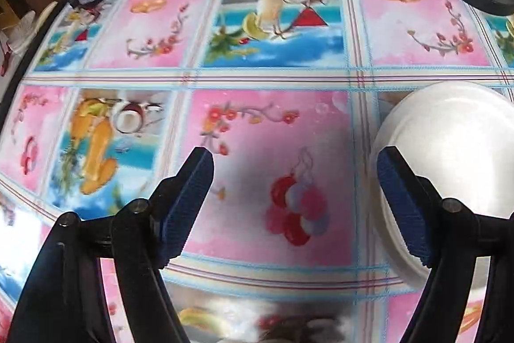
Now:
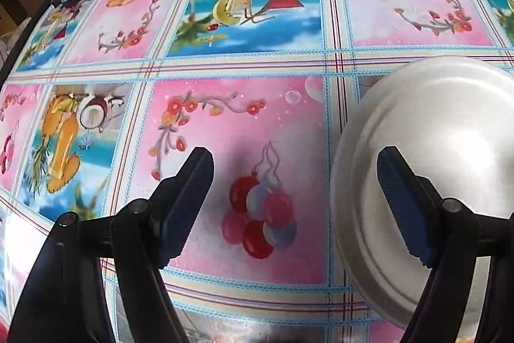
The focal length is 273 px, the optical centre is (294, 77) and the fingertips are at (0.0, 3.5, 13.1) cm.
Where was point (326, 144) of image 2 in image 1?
[352, 149]
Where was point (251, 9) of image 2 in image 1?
[280, 25]
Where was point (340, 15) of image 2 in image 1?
[360, 34]
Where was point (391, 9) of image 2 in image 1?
[404, 30]
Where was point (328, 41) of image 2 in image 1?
[350, 59]
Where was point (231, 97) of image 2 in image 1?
[268, 107]
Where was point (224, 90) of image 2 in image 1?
[261, 101]
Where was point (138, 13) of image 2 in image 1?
[166, 21]
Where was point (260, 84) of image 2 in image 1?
[293, 97]
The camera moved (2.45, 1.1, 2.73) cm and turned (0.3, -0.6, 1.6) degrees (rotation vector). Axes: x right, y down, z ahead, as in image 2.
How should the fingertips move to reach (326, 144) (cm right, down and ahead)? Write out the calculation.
Match in image 1: (352, 149)
Lens distortion: small
With the camera's turn undone = (352, 149) rotated by (-0.3, 0.6, -1.6) degrees = (357, 149)
Parallax in x = 357 - 326 = 31 px
Pixels from centre = 357 - 294 = 63 px
Depth = (focal length * move right - pixels from centre * move ahead) / parallax = (273 * 2.45 - 63 * 2.73) / 31 = (668.85 - 171.99) / 31 = 496.86 / 31 = 16.0 cm
Right of the camera = (x - centre x) * depth / focal length = (326 - 294) * 16.0 / 273 = 1.9 cm
Down from the camera = (y - centre y) * depth / focal length = (144 - 77) * 16.0 / 273 = 3.9 cm
From the fingertips = (right, down, depth) - fingertips = (1.9, 3.9, 16.0) - (0.0, 3.5, 13.1) = (1.9, 0.4, 2.9) cm
Between the fingers? no
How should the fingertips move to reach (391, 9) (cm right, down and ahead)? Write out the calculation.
Match in image 1: (404, 30)
Lens distortion: too large to triangulate
Estimated depth ~ 21.0 cm
Right of the camera ~ 8.0 cm
Down from the camera ~ -5.7 cm
From the fingertips = (right, down, depth) - fingertips = (8.0, -5.7, 21.0) - (0.0, 3.5, 13.1) = (8.0, -9.2, 7.9) cm
Between the fingers? no
